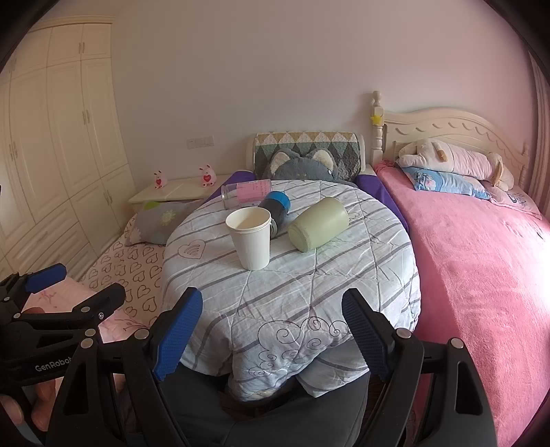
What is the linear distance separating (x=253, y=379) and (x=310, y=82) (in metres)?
1.504

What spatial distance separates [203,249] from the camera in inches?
16.66

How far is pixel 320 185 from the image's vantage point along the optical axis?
0.655 metres

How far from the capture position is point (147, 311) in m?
0.798

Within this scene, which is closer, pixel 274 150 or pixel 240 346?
pixel 240 346

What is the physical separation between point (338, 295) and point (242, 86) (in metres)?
1.483

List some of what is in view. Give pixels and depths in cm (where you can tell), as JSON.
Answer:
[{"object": "striped blue quilt", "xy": [343, 274], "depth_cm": 32.7}, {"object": "plush toy", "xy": [453, 159]}, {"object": "blue band", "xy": [279, 197]}, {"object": "pale green cup", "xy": [317, 224], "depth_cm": 37.0}, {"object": "pink label", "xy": [245, 190], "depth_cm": 53.5}, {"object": "white paper cup", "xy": [250, 238], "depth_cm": 31.8}]

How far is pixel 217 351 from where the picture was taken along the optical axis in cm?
33.5

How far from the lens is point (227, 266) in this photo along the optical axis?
0.376 meters

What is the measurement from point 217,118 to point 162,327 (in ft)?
5.350

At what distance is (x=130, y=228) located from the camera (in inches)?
53.62

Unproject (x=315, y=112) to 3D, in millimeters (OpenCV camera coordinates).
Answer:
(296, -814, 1214)

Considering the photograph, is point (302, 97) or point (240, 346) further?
point (302, 97)

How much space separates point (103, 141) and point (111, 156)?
0.193 meters

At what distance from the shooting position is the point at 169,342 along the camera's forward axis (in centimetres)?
7.2

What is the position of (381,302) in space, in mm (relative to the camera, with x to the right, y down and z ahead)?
(164, 99, 276)

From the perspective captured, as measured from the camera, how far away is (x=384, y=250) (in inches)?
14.22

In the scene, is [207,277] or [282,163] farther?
[282,163]
